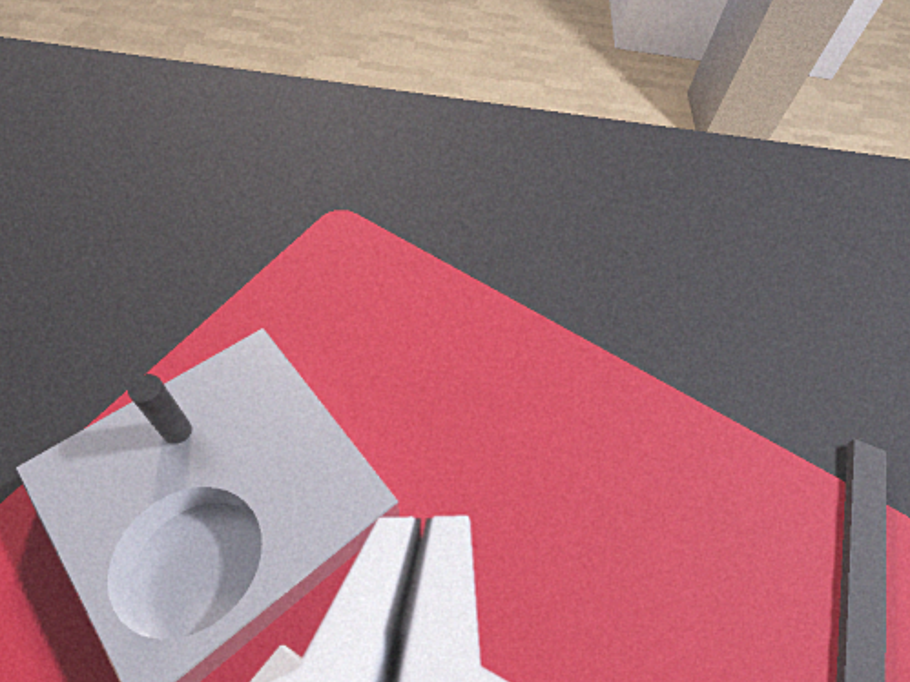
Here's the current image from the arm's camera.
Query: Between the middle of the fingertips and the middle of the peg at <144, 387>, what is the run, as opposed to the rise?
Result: 10.6 cm
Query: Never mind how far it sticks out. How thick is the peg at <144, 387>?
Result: 0.9 cm
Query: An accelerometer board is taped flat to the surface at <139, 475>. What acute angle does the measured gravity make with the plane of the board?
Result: 90°
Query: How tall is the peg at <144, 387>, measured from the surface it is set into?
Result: 3.2 cm
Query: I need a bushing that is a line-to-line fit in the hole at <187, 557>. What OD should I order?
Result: 4.3 cm
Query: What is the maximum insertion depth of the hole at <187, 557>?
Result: 1.7 cm
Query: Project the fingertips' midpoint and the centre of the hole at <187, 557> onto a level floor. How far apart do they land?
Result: 7.4 cm
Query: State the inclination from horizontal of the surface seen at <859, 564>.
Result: 2°
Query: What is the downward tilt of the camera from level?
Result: 59°
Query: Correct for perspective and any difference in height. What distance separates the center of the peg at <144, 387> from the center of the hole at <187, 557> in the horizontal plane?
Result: 4.2 cm
